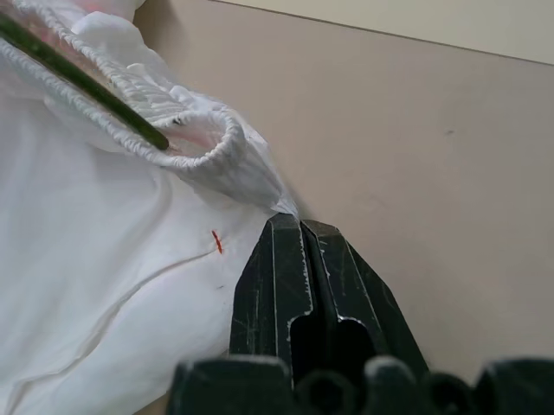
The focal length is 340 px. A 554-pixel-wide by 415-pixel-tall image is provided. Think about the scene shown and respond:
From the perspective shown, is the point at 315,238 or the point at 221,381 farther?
the point at 315,238

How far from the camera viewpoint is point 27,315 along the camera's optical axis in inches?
5.78

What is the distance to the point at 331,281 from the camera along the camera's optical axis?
0.211 ft

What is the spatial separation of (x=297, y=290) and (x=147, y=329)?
91 millimetres

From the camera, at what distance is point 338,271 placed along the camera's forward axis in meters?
0.07

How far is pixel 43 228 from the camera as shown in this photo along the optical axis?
6.49 inches

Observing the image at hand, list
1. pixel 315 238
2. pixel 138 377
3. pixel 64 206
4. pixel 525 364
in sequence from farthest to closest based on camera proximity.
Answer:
pixel 64 206, pixel 138 377, pixel 315 238, pixel 525 364

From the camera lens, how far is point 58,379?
0.425 ft

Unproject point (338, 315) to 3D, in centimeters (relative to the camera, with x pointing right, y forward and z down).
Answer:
(1.1, 5.9, 1.9)

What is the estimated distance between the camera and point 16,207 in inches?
6.66

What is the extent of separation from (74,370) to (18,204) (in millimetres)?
92

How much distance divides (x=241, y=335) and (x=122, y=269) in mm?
104

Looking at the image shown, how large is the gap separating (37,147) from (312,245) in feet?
0.56

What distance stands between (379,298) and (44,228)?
0.17 meters

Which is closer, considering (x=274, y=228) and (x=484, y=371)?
(x=484, y=371)

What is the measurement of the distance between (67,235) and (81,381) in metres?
0.07

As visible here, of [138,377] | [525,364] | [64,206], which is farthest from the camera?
[64,206]

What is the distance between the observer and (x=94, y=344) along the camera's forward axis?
0.433ft

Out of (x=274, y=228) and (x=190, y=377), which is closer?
(x=190, y=377)

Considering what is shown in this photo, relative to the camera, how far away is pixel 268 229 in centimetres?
7.8

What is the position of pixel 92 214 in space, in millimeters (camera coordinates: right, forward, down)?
(-86, 162, 4)

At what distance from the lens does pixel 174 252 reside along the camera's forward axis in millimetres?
134

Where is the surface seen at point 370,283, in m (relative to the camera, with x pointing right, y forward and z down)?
(0.019, 0.066, 0.015)
